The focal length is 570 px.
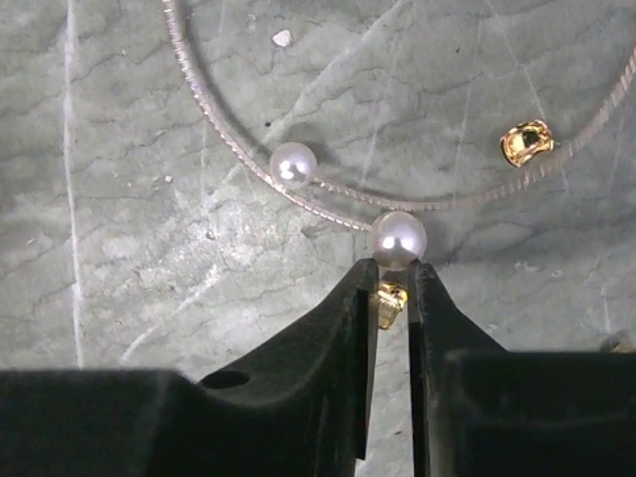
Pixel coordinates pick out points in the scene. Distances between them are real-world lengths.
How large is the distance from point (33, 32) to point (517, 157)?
12.0cm

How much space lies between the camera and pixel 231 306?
17.2 centimetres

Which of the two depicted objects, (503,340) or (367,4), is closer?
(367,4)

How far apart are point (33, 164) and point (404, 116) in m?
0.097

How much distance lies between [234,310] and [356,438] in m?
0.072

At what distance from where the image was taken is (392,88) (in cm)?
13.7

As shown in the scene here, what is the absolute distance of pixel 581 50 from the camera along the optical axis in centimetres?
12.6

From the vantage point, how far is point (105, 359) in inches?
7.36

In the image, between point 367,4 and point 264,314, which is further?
point 264,314

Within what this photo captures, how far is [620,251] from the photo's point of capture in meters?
0.147

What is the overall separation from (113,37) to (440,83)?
7.8cm

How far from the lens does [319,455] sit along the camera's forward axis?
0.231 ft

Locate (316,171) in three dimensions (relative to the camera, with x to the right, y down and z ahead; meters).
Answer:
(0.000, -0.017, 0.150)

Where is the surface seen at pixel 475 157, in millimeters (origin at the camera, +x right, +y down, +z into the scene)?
(40, -21, 141)

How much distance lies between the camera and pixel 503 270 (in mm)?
155

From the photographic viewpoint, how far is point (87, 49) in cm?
14.4

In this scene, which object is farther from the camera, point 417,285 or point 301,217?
point 301,217

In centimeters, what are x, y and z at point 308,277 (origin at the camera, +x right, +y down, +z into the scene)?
(-0.2, 1.1, 16.4)

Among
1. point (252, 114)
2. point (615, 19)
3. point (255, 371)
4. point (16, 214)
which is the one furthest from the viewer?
point (16, 214)

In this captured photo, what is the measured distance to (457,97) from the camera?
0.135 m

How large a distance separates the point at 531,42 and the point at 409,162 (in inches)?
1.65

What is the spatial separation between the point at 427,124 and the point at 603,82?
45 mm

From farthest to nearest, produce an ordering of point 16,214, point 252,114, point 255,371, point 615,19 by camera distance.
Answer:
point 16,214 → point 252,114 → point 615,19 → point 255,371
